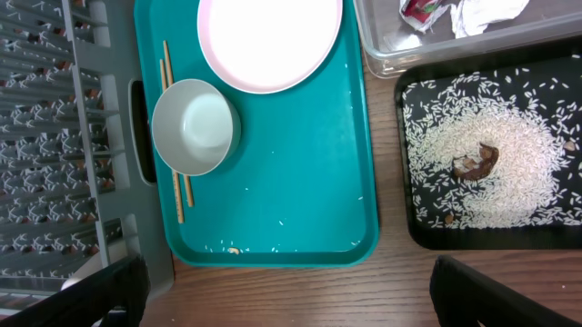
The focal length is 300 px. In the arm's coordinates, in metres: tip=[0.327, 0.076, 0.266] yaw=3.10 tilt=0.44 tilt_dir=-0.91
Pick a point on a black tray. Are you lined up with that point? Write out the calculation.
Black tray: at (550, 236)
Spot straight below the gripper: (355, 171)
Error right in the image ~ 0.195 m
Error up in the image ~ -0.057 m
Image right, in the arm's axes = (cos(yaw), sin(yaw)) = (cos(3.10), sin(3.10)) = (-0.999, 0.042)
Image up, in the arm's axes = (-sin(yaw), cos(yaw)) = (-0.042, -0.999)
Move = error right * image right + error up * image up = 0.195 * (-0.999, 0.042) + (-0.057) * (-0.042, -0.999) = (-0.192, 0.065) m
Goal = tip + move = (0.327, 0.076) + (-0.192, 0.065) = (0.135, 0.141) m
Distance to move = sqrt((-0.192)**2 + 0.065**2) = 0.203 m
Lined up (within 0.02 m)? 0.203 >= 0.02, so no
